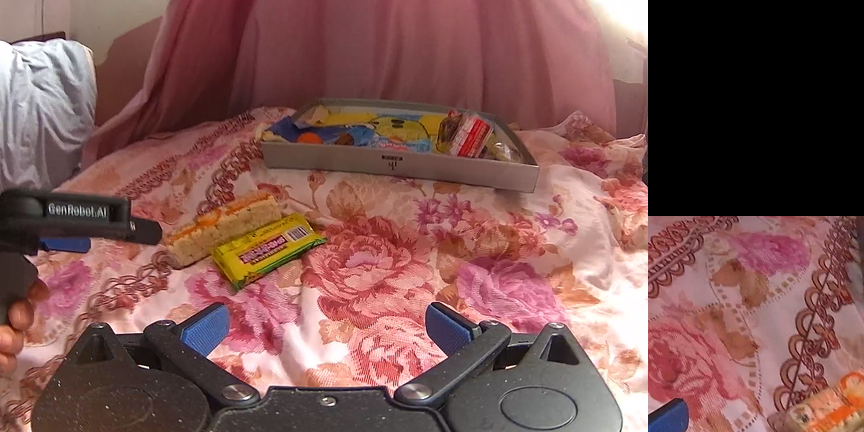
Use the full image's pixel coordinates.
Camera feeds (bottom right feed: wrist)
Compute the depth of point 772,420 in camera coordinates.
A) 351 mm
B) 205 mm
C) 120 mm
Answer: B) 205 mm
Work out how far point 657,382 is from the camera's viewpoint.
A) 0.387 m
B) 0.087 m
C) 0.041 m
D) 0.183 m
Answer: D) 0.183 m
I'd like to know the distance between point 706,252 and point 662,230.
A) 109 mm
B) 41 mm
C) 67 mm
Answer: C) 67 mm
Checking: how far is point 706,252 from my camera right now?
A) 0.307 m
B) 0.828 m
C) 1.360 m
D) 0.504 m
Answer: A) 0.307 m
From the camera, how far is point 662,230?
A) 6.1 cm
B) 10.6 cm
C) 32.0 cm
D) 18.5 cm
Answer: C) 32.0 cm
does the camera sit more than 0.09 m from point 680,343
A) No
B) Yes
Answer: B) Yes
